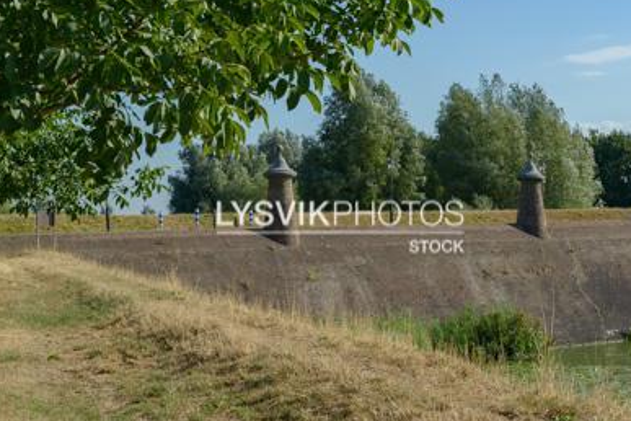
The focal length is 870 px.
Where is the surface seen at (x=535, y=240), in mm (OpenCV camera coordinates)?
(8932, 1223, 34905)

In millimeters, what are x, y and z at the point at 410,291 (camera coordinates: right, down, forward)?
(3252, 2774, 29718)

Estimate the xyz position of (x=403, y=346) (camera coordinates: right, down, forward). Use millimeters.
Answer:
(1089, 1684, 10685)

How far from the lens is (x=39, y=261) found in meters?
23.0

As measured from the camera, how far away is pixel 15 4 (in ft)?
13.3

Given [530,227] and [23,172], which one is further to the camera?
[530,227]

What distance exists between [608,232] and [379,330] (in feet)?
88.0

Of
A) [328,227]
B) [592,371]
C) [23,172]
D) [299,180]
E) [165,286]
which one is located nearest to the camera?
[592,371]

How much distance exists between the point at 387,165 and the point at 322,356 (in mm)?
41734

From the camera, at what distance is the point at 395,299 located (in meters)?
29.1

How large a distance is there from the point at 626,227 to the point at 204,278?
70.6 ft

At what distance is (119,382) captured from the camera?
34.4 feet

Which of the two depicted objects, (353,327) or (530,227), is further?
(530,227)

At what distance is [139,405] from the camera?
9402 millimetres

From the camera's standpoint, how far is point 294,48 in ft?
17.9

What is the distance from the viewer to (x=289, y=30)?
5.09 metres

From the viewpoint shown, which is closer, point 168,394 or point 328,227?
point 168,394

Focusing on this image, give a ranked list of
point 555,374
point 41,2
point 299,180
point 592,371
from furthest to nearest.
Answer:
point 299,180 > point 592,371 > point 555,374 > point 41,2

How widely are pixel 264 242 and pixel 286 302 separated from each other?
338 centimetres

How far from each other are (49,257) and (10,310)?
27.2 ft

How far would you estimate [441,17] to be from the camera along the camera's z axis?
576 centimetres

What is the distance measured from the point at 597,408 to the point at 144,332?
24.5ft

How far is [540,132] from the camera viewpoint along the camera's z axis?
58.3m
